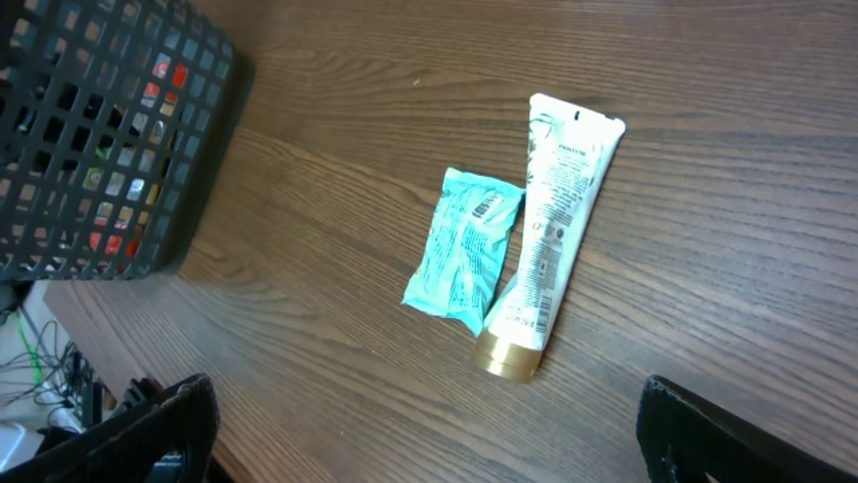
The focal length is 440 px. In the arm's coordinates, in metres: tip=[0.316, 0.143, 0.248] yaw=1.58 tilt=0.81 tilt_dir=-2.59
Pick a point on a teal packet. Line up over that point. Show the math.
Teal packet: at (453, 281)
Going straight down, the gripper lands at: (594, 362)
Offset right in the image: about -0.098 m
Offset up in the image: about 0.062 m
Image right, in the arm's axes = (cos(yaw), sin(yaw)) = (cos(1.58), sin(1.58)) = (-0.009, 1.000)
Image up, in the arm's axes = (-sin(yaw), cos(yaw)) = (-1.000, -0.009)
Move = offset right * image right + offset up * image up = -0.098 * (-0.009, 1.000) + 0.062 * (-1.000, -0.009) = (-0.061, -0.099) m
New position = tip + move = (0.316, 0.143) + (-0.061, -0.099) = (0.255, 0.044) m
Distance to move = sqrt((-0.061)^2 + (-0.099)^2) = 0.116 m
Lined up already (within 0.02 m)? 0.116 >= 0.02, so no
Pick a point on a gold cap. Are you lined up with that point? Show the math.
Gold cap: at (511, 361)
Going straight down, the gripper lands at: (594, 362)
Offset right in the image: about -0.049 m
Offset up in the image: about 0.000 m
Image right, in the arm's axes = (cos(yaw), sin(yaw)) = (cos(1.58), sin(1.58)) = (-0.009, 1.000)
Image up, in the arm's axes = (-sin(yaw), cos(yaw)) = (-1.000, -0.009)
Move = offset right * image right + offset up * image up = -0.049 * (-0.009, 1.000) + 0.000 * (-1.000, -0.009) = (0.000, -0.049) m
New position = tip + move = (0.316, 0.143) + (0.000, -0.049) = (0.316, 0.094) m
Distance to move = sqrt(0.000^2 + (-0.049)^2) = 0.049 m
Lined up (within 0.02 m)? 0.049 >= 0.02, so no
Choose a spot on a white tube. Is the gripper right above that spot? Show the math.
White tube: at (577, 134)
Going straight down, the gripper lands at: (594, 362)
Offset right in the image: about 0.006 m (as if seen from straight overhead; perspective puts the point's pixel left of the landing spot)
Offset up in the image: about 0.160 m
Image right, in the arm's axes = (cos(yaw), sin(yaw)) = (cos(1.58), sin(1.58)) = (-0.009, 1.000)
Image up, in the arm's axes = (-sin(yaw), cos(yaw)) = (-1.000, -0.009)
Move = offset right * image right + offset up * image up = 0.006 * (-0.009, 1.000) + 0.160 * (-1.000, -0.009) = (-0.160, 0.005) m
New position = tip + move = (0.316, 0.143) + (-0.160, 0.005) = (0.156, 0.148) m
Distance to move = sqrt((-0.160)^2 + 0.005^2) = 0.160 m
Lined up (within 0.02 m)? 0.160 >= 0.02, so no
